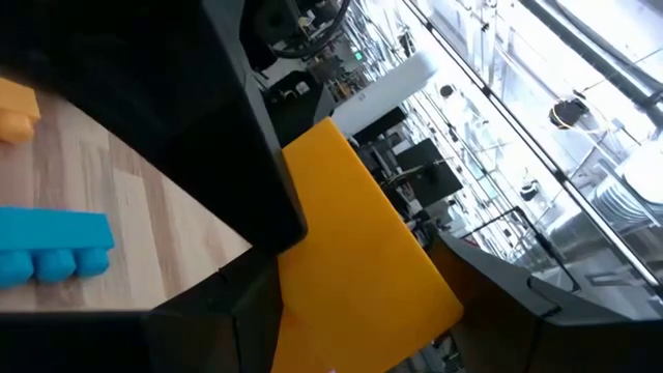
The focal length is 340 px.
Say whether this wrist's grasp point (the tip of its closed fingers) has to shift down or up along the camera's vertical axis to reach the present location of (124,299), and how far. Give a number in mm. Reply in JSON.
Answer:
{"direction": "down", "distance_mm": 96}

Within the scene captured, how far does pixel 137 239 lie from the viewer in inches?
15.88

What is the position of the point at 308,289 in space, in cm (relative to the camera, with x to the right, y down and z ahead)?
(-0.6, 2.5, 8.4)

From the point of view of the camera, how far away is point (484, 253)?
88mm

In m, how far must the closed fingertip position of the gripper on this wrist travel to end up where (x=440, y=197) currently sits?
3.344

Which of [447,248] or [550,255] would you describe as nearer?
[447,248]

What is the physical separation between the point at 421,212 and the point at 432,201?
7.59 inches

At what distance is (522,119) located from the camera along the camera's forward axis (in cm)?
445.7

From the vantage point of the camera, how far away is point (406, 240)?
0.082 m

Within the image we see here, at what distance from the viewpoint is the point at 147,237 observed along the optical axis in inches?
16.49

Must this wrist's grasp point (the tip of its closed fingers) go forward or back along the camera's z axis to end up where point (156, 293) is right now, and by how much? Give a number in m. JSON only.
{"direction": "forward", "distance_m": 0.275}

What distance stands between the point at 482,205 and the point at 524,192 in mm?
577

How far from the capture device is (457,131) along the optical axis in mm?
4915

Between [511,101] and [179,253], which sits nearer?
[179,253]

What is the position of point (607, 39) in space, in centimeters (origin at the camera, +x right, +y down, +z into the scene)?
(236.5, -127.3, 287.2)

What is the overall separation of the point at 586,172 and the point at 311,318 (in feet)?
15.598

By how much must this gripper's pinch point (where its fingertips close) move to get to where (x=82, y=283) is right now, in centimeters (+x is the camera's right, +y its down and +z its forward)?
(-24.7, 7.1, 20.8)

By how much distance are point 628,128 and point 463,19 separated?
2.529 metres

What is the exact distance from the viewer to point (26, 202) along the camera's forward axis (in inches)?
12.40

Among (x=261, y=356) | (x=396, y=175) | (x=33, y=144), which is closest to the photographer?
(x=261, y=356)

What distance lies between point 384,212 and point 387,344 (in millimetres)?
31

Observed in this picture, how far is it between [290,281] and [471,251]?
0.048 metres

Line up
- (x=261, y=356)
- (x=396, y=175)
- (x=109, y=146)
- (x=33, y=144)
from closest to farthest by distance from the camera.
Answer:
(x=261, y=356) < (x=33, y=144) < (x=109, y=146) < (x=396, y=175)

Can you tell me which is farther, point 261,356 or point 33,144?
point 33,144

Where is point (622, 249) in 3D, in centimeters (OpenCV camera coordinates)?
(308.0, 64.2, 355.0)

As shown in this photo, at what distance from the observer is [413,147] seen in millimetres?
3531

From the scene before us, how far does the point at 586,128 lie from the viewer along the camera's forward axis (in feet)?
11.856
